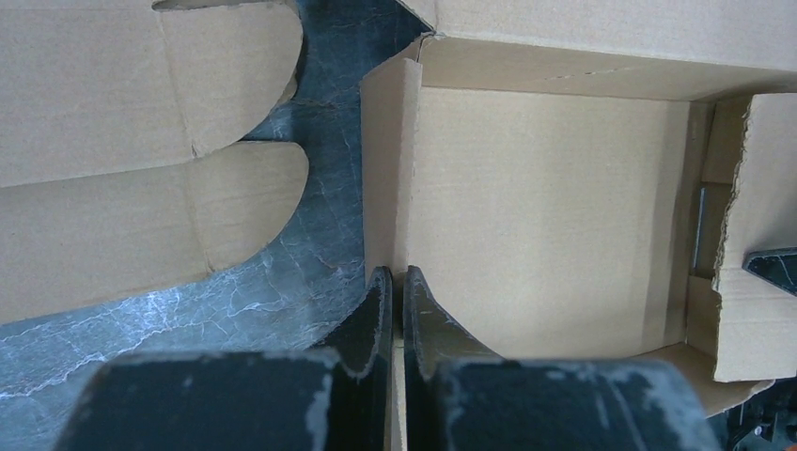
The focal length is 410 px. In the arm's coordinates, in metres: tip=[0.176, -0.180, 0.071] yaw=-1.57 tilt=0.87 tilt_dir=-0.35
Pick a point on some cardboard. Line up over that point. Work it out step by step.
Cardboard: pixel (125, 234)
Going straight down, the gripper lands at: (355, 254)
Offset right in the image ≈ -0.097 m
Offset up in the image ≈ 0.016 m
Image right, in the arm's axes = (cos(yaw), sin(yaw)) = (cos(-1.57), sin(-1.57)) = (0.001, -1.000)
Image up, in the arm's axes = (-sin(yaw), cos(yaw)) = (1.000, 0.001)
Move = offset right · image right + offset up · image up = -0.097 · (0.001, -1.000) + 0.016 · (1.000, 0.001) = (0.016, 0.097) m
Target = tip + move = (0.176, -0.180) + (0.016, 0.097) = (0.192, -0.083) m
Distance to move = √(0.016² + 0.097²) = 0.098 m
Lined up before moving (within 0.02 m)? 0.098 ≥ 0.02, so no
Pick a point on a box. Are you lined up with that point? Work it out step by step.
Box: pixel (538, 112)
Going straight down, the gripper lands at: (355, 254)
Offset right in the image ≈ 0.096 m
Offset up in the image ≈ 0.073 m
Image right, in the arm's axes = (cos(yaw), sin(yaw)) = (cos(-1.57), sin(-1.57)) = (0.001, -1.000)
Image up, in the arm's axes = (-sin(yaw), cos(yaw)) = (1.000, 0.001)
Move = offset right · image right + offset up · image up = 0.096 · (0.001, -1.000) + 0.073 · (1.000, 0.001) = (0.073, -0.096) m
Target = tip + move = (0.176, -0.180) + (0.073, -0.096) = (0.249, -0.276) m
Distance to move = √(0.073² + (-0.096)²) = 0.121 m
Lined up (within 0.02 m)? 0.121 ≥ 0.02, so no
